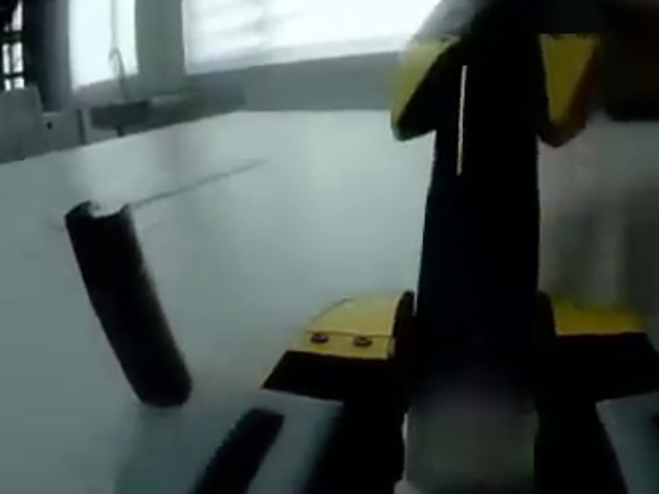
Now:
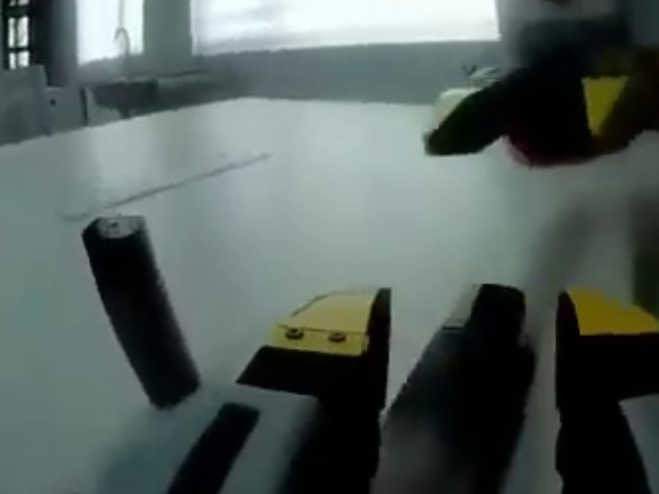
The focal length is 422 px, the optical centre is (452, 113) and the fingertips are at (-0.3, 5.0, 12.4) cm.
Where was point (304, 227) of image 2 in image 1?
[301, 226]
